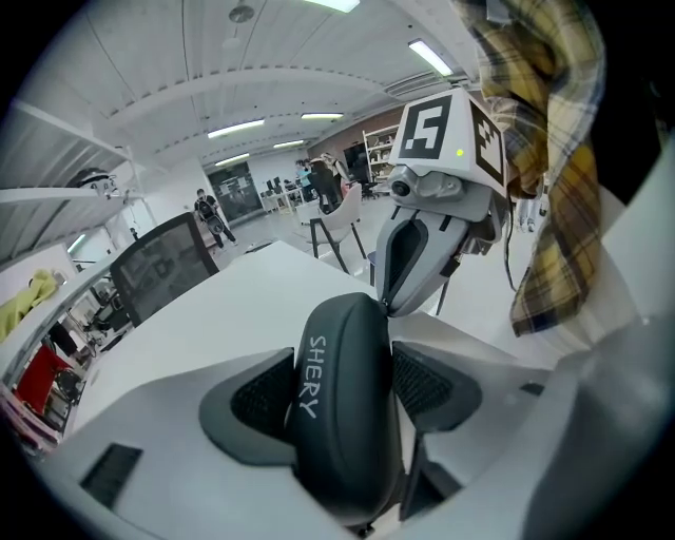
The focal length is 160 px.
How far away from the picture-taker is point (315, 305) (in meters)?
0.214

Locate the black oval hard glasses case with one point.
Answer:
(341, 432)

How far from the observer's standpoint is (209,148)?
3.230 metres

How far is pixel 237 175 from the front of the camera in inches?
177.90

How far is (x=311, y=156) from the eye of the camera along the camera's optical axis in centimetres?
519.9

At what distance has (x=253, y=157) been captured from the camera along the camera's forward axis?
14.609ft

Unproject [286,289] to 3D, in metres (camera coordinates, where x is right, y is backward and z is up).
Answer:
(-0.090, -0.259, -0.035)

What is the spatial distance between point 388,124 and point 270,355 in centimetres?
555.9

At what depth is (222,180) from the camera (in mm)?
4320

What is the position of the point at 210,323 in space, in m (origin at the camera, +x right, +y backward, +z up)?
(-0.221, -0.221, -0.093)

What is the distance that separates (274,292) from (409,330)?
0.214 m

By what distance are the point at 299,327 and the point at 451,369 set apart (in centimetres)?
16.7

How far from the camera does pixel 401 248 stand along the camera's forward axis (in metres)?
0.164

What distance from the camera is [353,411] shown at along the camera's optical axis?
72 millimetres

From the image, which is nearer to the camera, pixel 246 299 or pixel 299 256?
pixel 246 299

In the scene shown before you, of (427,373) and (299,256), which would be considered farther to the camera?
(299,256)

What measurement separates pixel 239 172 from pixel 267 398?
21.597ft

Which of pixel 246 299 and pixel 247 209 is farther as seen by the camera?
pixel 247 209
